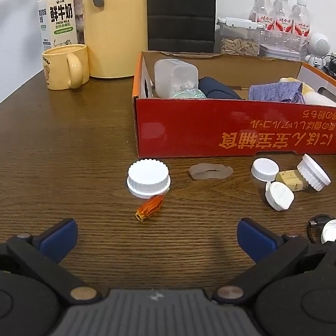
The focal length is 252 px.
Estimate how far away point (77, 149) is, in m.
0.29
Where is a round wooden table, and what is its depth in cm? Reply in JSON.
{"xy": [24, 152], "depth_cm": 28.8}
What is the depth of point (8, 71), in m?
0.73
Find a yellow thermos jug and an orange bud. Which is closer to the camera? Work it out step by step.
Yellow thermos jug: pixel (114, 11), depth ≈ 42.1 cm
Orange bud: pixel (149, 208), depth ≈ 20.2 cm
Comparison: 20.2 < 42.1
Answer: orange bud
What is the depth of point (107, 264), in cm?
17.0
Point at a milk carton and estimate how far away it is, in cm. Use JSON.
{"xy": [57, 17], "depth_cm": 48.8}
